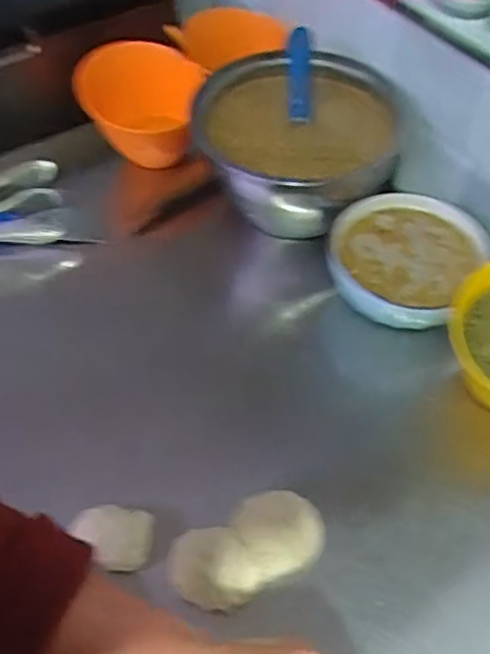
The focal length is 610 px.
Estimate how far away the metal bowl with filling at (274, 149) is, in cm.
78.4
